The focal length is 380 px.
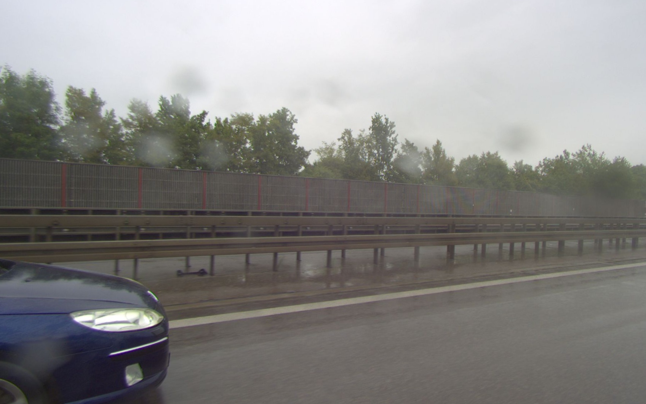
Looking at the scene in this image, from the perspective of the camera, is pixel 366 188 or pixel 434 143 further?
pixel 434 143

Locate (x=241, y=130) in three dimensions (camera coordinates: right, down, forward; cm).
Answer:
(-650, -552, 3026)

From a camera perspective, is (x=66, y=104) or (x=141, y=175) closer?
(x=141, y=175)

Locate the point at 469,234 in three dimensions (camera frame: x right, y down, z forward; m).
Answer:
(4.19, 0.88, 10.52)

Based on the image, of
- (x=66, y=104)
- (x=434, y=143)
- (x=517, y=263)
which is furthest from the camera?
(x=434, y=143)

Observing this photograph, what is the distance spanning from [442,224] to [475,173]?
36.6m

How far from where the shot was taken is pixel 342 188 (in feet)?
105

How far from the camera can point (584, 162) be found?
61.9m

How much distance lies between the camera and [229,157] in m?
28.5

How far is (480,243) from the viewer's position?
11277mm

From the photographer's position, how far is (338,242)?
8448mm

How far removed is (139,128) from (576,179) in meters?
58.9

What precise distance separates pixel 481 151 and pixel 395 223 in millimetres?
39768

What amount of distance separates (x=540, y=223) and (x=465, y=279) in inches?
370

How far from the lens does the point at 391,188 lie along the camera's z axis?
113 ft

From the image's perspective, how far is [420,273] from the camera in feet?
26.4

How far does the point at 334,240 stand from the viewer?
8594 mm

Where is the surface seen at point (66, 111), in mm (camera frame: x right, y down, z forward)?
(-16096, -5483, 24253)

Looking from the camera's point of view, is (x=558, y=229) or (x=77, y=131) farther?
(x=77, y=131)

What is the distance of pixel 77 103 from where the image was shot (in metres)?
27.9

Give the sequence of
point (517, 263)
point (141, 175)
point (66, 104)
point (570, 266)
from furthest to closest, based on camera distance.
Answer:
1. point (66, 104)
2. point (141, 175)
3. point (517, 263)
4. point (570, 266)

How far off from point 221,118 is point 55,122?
1091 cm

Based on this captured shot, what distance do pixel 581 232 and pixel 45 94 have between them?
98.7 feet
